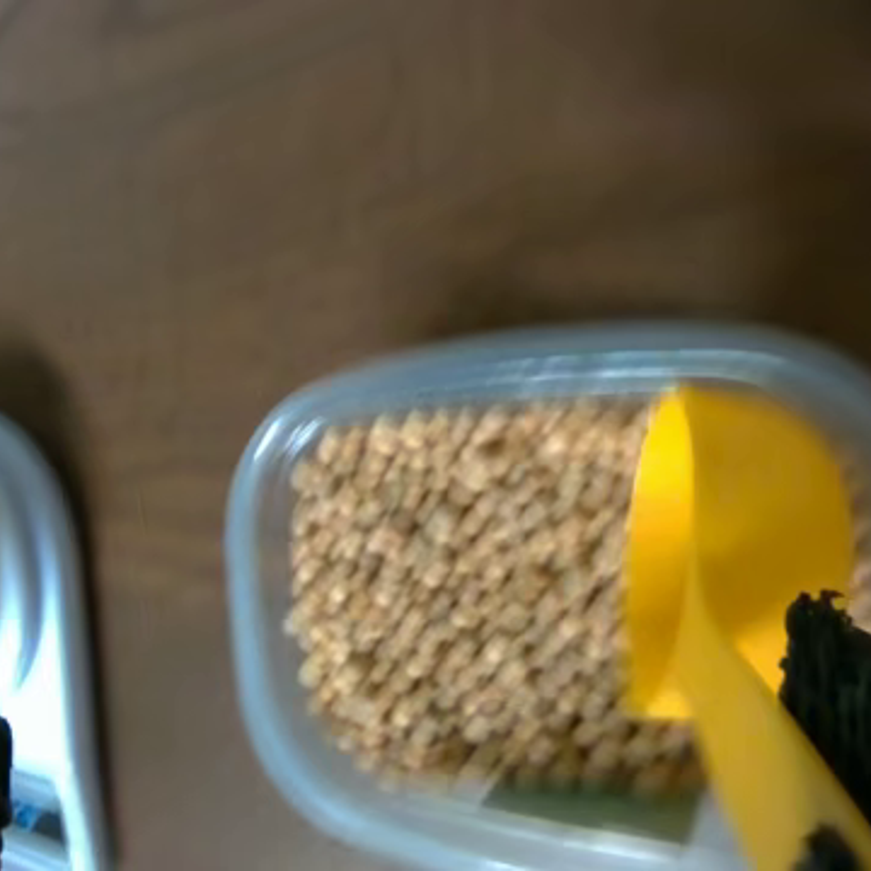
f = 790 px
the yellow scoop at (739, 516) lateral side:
right
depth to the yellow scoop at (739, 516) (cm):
14.6
